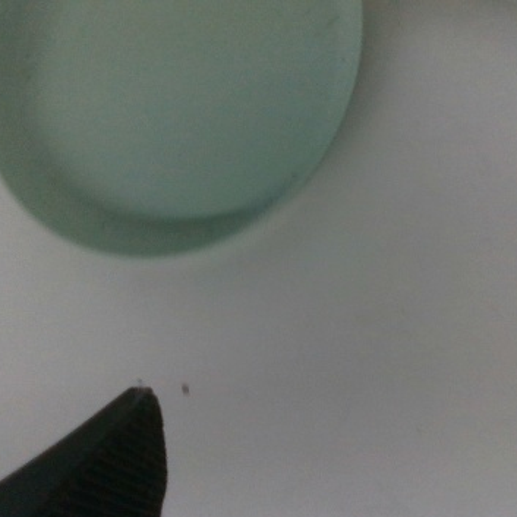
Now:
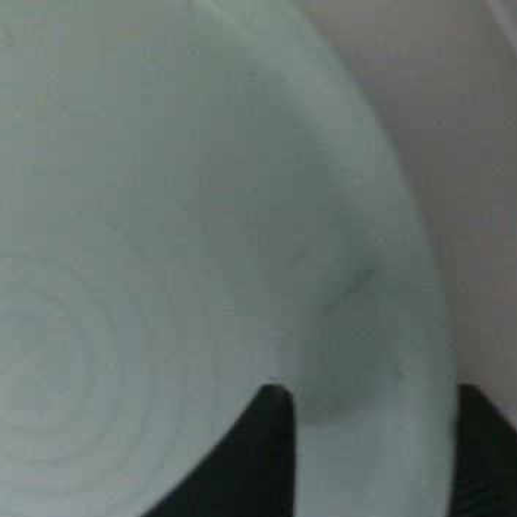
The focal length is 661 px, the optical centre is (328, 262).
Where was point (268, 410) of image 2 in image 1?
on the gripper
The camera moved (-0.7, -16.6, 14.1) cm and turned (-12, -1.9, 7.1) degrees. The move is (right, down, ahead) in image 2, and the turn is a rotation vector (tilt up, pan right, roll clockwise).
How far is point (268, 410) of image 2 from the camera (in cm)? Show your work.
In image 1: it moves with the camera, so can't triangulate
Depth by eye: about 10.4 cm
